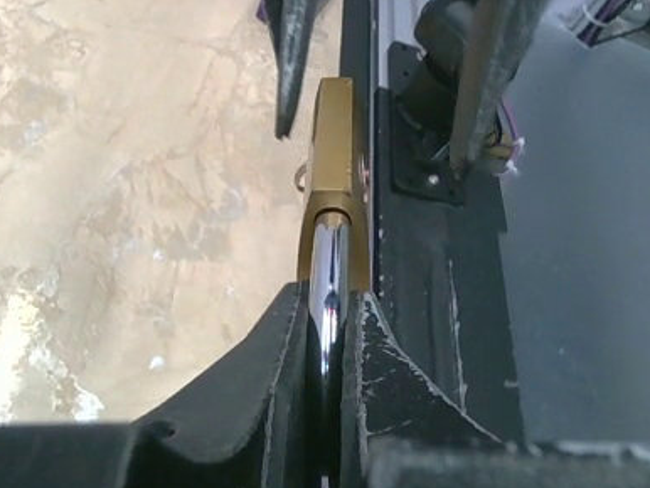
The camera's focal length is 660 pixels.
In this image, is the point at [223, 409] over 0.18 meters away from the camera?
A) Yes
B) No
B

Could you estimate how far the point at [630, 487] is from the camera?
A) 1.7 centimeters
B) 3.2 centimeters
B

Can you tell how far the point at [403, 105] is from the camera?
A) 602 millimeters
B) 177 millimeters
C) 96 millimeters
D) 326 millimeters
A

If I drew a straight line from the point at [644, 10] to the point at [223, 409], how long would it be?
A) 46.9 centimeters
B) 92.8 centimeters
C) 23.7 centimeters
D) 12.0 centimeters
B

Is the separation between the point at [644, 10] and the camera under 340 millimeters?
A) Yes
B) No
B

